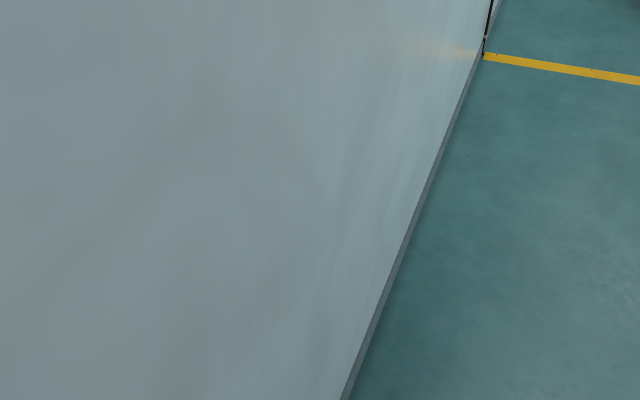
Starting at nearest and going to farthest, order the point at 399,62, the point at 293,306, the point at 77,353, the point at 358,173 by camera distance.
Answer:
the point at 77,353, the point at 293,306, the point at 358,173, the point at 399,62

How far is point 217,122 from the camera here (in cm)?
47.8

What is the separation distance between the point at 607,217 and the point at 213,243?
6.823 ft

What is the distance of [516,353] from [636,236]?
0.797m

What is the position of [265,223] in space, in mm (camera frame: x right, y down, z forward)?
(-73, 31, 651)

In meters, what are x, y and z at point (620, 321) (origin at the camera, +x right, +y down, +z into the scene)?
(1.102, 0.446, 1.784)

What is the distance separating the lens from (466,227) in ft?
6.944

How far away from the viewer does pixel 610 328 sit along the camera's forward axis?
5.801ft

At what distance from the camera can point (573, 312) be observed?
5.968ft

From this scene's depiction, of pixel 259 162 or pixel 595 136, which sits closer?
pixel 259 162

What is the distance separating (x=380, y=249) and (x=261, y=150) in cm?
101.2

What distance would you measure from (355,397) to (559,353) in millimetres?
739

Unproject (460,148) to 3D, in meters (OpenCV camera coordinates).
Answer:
(0.709, -0.260, 2.453)

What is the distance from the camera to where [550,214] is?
213.6cm

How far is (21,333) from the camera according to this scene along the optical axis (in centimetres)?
32.5

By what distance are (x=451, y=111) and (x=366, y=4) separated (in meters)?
1.689

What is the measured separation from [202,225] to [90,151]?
7.04 inches

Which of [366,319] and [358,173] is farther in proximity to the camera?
[366,319]

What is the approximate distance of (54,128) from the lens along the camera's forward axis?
30.7 cm

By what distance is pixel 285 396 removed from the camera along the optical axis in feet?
3.162

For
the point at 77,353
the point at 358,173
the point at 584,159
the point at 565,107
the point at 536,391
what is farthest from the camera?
the point at 565,107

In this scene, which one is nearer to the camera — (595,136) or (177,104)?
(177,104)

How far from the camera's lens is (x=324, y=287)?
1.022m
